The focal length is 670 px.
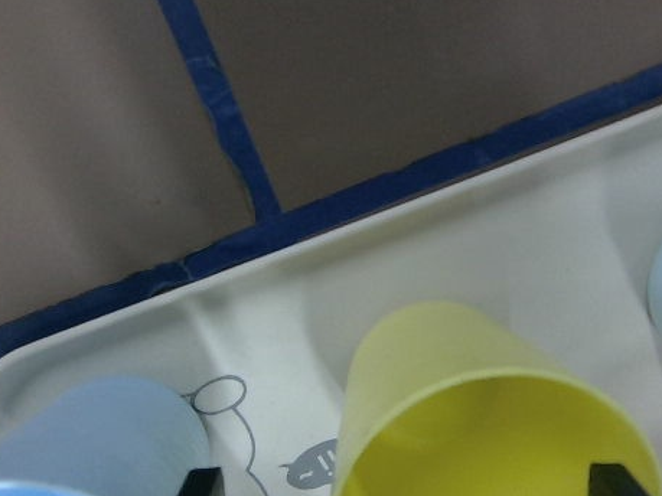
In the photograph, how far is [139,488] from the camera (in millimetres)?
156

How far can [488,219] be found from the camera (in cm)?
21.7

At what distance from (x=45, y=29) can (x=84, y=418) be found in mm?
115

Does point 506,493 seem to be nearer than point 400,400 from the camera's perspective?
No

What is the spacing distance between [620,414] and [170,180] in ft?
0.48

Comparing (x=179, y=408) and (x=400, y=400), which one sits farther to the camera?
(x=179, y=408)

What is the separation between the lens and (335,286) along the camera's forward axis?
0.723 feet

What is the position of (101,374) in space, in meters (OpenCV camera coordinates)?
(-0.076, 0.042, 0.223)

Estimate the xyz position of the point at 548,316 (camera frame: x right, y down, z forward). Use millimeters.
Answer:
(73, 23, 223)

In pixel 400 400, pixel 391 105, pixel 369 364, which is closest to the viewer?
pixel 400 400

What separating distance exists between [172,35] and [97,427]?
4.57 inches

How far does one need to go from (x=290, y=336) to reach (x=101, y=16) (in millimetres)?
115

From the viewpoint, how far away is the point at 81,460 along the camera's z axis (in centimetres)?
16.0

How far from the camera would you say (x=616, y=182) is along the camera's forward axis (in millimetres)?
215

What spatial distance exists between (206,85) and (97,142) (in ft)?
0.13

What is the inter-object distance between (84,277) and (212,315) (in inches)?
1.69

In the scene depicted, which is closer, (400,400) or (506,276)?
(400,400)

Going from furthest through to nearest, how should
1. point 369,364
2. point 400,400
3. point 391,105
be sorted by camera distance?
1. point 391,105
2. point 369,364
3. point 400,400

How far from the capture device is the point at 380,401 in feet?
0.49

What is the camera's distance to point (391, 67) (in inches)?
8.22

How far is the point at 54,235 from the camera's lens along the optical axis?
0.22m

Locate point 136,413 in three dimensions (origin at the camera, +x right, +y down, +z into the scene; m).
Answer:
(-0.056, 0.048, 0.195)

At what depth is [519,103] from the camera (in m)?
0.21
